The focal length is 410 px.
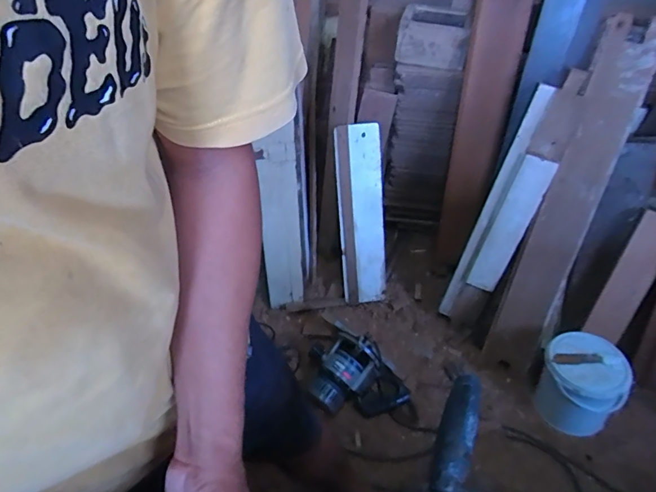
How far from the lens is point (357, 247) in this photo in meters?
1.363

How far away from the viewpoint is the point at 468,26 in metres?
1.120

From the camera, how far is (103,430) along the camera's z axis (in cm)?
27.5

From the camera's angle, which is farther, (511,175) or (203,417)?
(511,175)

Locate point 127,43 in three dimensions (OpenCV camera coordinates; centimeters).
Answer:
(-8.3, -8.4, 17.1)

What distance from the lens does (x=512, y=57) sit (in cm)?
105.3

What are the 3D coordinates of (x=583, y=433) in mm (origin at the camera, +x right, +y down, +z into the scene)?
(638, 469, 1030)

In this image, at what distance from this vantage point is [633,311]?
46.44 inches

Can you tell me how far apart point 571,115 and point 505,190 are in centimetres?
23.0

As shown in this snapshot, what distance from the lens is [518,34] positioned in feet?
3.370

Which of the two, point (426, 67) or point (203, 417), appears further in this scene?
point (426, 67)

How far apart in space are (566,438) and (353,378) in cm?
56.1

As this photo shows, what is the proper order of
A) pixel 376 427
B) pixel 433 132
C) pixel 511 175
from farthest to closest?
1. pixel 433 132
2. pixel 376 427
3. pixel 511 175

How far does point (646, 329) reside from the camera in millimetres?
1158

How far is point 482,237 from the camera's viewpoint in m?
1.159

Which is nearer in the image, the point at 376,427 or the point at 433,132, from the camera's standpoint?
the point at 376,427

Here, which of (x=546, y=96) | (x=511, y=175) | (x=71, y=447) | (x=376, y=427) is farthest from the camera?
(x=376, y=427)

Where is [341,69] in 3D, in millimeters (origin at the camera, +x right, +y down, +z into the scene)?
(41, -528, 1231)

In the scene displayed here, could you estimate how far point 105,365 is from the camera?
25.2 centimetres

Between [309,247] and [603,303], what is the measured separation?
0.950 m

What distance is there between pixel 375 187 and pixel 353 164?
0.099m

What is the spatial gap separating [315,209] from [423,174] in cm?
40.6

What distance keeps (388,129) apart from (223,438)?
1171 millimetres
